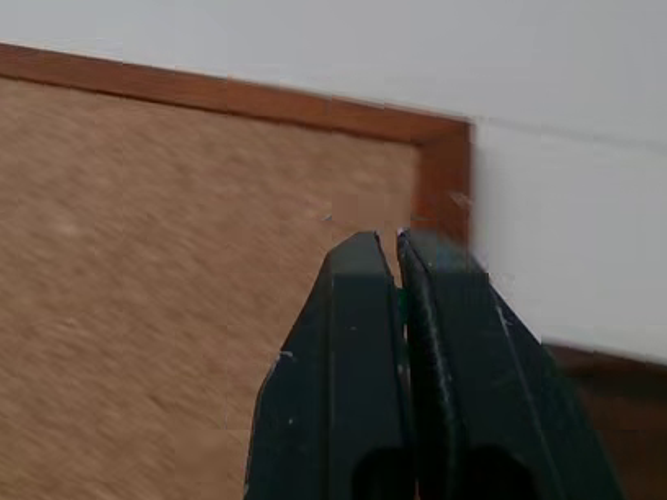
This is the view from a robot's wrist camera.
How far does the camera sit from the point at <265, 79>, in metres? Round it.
around 0.24 m

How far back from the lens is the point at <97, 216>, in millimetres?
around 182 mm

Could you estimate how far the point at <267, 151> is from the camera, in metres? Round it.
around 0.21 m

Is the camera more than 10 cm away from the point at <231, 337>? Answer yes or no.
yes

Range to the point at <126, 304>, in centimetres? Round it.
around 16 cm

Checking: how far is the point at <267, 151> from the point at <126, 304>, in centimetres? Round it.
around 7 cm

